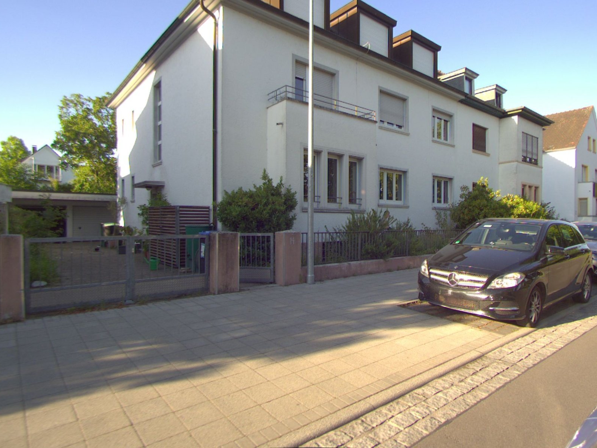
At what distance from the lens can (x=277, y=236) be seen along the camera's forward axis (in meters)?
8.22

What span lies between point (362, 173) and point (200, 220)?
5.53 meters

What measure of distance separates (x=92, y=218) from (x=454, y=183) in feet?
71.2

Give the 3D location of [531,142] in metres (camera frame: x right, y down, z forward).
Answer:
(13.82, -4.64, 21.42)

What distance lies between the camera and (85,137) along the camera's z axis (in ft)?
103

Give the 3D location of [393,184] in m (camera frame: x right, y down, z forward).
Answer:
(4.02, -1.58, 15.41)

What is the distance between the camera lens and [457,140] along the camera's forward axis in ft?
59.4

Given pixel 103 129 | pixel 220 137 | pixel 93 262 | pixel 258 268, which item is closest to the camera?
pixel 258 268

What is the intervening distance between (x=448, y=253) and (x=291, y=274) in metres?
3.42

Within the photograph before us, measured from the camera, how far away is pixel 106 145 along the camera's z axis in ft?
108

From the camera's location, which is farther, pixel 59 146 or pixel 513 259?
pixel 59 146

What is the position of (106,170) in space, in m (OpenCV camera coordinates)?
(-16.59, -4.50, 32.74)

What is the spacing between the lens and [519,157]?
20.3 m

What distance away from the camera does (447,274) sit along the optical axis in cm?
571

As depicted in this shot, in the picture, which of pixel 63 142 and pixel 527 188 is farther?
pixel 63 142

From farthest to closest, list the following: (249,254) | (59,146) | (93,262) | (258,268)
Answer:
1. (59,146)
2. (93,262)
3. (249,254)
4. (258,268)

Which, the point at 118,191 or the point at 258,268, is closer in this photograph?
the point at 258,268

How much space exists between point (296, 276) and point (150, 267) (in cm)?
437

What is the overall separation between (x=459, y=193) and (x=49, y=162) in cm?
5732

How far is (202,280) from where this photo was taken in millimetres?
7172

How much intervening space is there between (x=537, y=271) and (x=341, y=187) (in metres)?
7.30

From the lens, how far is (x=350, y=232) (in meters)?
10.1

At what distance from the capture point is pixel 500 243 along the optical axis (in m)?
6.24
